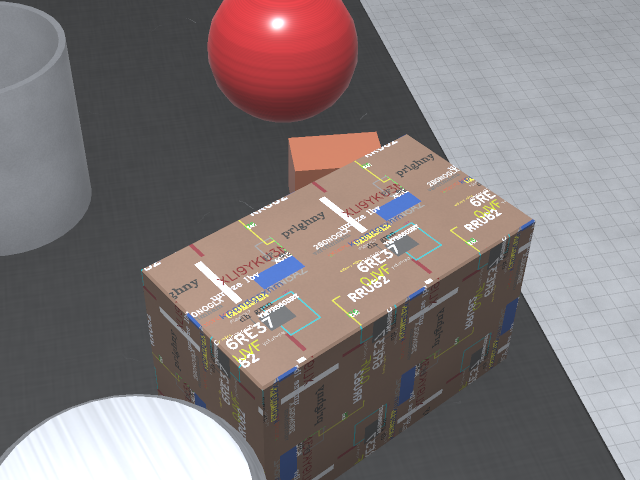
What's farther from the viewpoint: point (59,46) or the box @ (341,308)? Point (59,46)
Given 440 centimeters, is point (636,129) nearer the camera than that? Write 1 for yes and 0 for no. 1
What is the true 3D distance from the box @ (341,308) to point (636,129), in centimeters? Around 168.4 centimeters
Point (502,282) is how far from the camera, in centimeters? Around 38.8 centimeters
